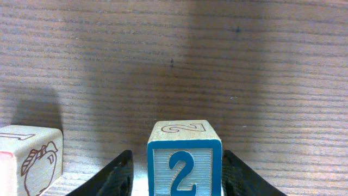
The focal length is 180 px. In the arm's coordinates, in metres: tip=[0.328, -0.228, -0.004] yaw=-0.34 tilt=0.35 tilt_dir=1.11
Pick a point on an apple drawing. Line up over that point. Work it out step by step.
Apple drawing: at (30, 158)
Where the gripper would land: (173, 160)
Error right in the image: about -0.063 m
Error up in the image: about 0.010 m
Image right, in the arm's axes = (cos(yaw), sin(yaw)) = (cos(-0.34), sin(-0.34)) = (0.943, -0.333)
Image up, in the arm's axes = (-sin(yaw), cos(yaw)) = (0.333, 0.943)
Move = error right * image right + error up * image up = -0.063 * (0.943, -0.333) + 0.010 * (0.333, 0.943) = (-0.056, 0.030) m
New position = tip + move = (0.328, -0.228) + (-0.056, 0.030) = (0.272, -0.198) m
Length of the move = sqrt((-0.056)^2 + 0.030^2) = 0.064 m
Already lined up (within 0.02 m)? 0.064 >= 0.02, so no
